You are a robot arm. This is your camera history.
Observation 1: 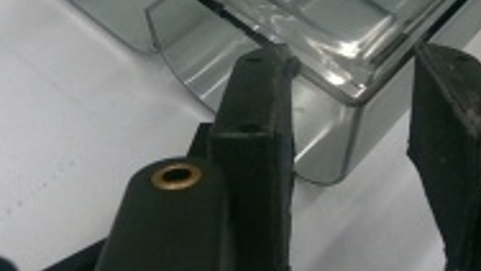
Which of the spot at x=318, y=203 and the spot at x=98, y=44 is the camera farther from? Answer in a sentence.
Out of the spot at x=318, y=203 and the spot at x=98, y=44, the one further from the camera is the spot at x=98, y=44.
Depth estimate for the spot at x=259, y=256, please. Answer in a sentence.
Looking through the camera, the spot at x=259, y=256 is about 0.084 metres away.
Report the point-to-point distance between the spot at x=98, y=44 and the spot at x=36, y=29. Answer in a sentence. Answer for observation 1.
Going straight from the spot at x=98, y=44 to the spot at x=36, y=29 covers 0.019 metres.
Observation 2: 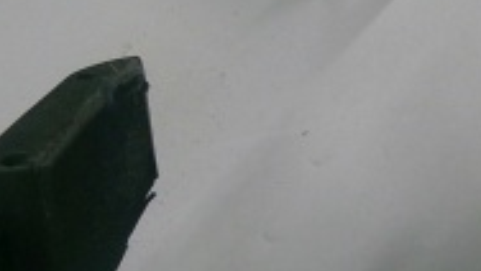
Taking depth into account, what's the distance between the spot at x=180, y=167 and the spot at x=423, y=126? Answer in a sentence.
The Euclidean distance from the spot at x=180, y=167 to the spot at x=423, y=126 measures 0.072 metres.
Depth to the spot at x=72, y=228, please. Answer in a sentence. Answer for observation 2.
The camera depth at the spot at x=72, y=228 is 0.080 metres.
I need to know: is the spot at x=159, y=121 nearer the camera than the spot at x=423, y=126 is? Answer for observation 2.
No
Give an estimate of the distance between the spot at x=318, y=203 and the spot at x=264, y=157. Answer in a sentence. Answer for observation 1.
Measured in 3D, the distance from the spot at x=318, y=203 to the spot at x=264, y=157 is 0.062 metres.
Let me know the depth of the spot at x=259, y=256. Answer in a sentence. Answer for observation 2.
The range from the camera to the spot at x=259, y=256 is 0.140 metres.
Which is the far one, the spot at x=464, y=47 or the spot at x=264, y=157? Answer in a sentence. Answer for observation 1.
As for the spot at x=464, y=47 and the spot at x=264, y=157, the farther away is the spot at x=464, y=47.
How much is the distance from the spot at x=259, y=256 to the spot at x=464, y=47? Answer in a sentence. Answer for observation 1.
The spot at x=259, y=256 and the spot at x=464, y=47 sit about 0.109 metres from each other.
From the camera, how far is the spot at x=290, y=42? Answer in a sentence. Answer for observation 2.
As far as I can tell, the spot at x=290, y=42 is 0.179 metres from the camera.
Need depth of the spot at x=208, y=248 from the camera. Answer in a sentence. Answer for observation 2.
Measured from the camera, the spot at x=208, y=248 is 0.148 metres away.
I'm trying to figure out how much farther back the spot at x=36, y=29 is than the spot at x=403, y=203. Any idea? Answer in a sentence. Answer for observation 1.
The camera's distance to the spot at x=36, y=29 is greater than its distance to the spot at x=403, y=203 by 0.034 metres.
